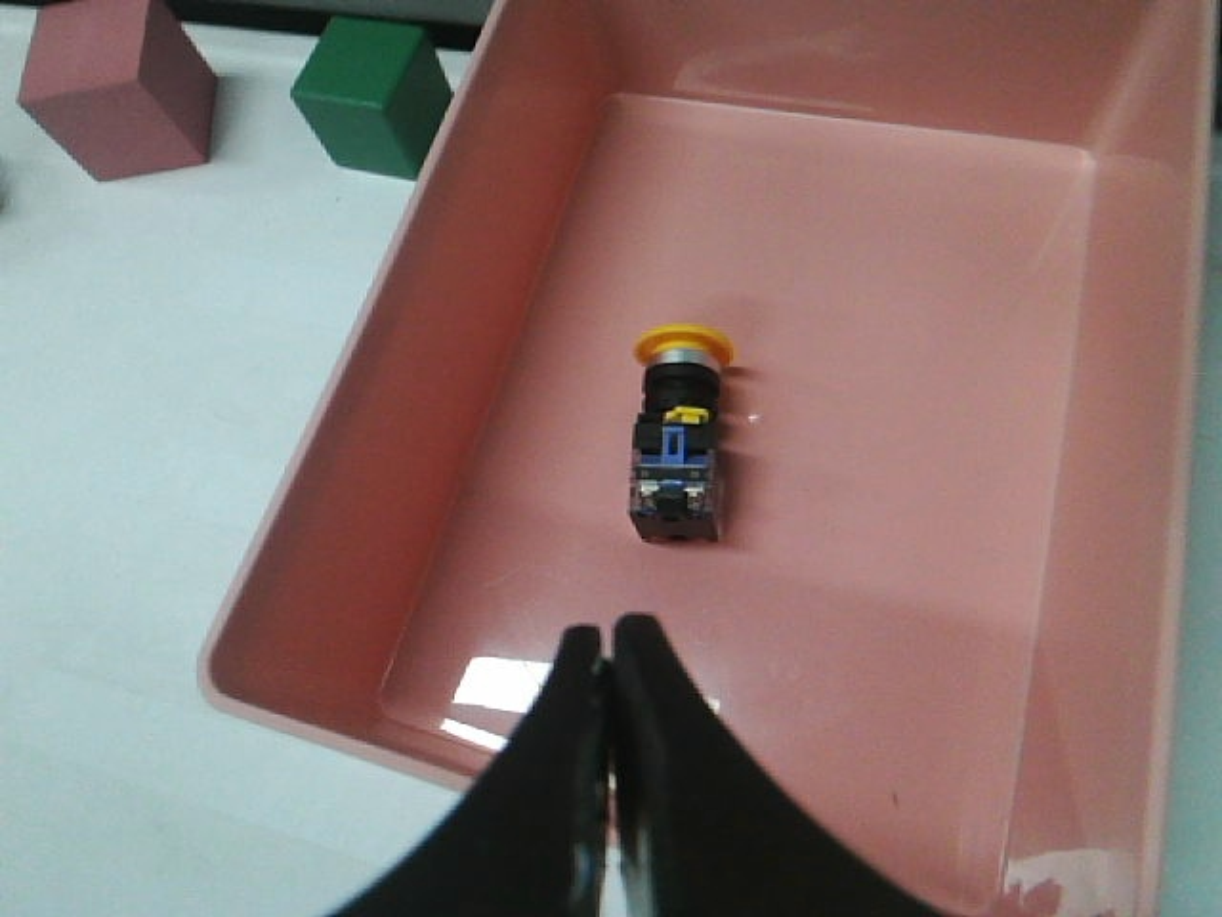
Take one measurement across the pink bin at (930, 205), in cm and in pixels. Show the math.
Actual size ~ 23.9 cm
Edges: (320, 409), (1187, 464)
Size in pixels = sqrt((1187 - 320)**2 + (464 - 409)**2) = 869 px
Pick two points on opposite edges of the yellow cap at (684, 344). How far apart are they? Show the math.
Actual size ~ 3.6 cm
Edges: (636, 343), (732, 345)
Size in pixels = sqrt((732 - 636)**2 + (345 - 343)**2) = 96 px
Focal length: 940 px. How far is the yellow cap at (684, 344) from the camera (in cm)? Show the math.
Depth = focal length * actual size / size in pixels = 940 * 3.6 / 96 = 35.2 cm
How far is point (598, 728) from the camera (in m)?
0.095
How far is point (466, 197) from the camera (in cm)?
33.6
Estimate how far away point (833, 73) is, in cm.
39.8
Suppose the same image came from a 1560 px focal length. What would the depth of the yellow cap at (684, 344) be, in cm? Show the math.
Depth = focal length * actual size / size in pixels = 1560 * 3.6 / 96 = 58.5 cm
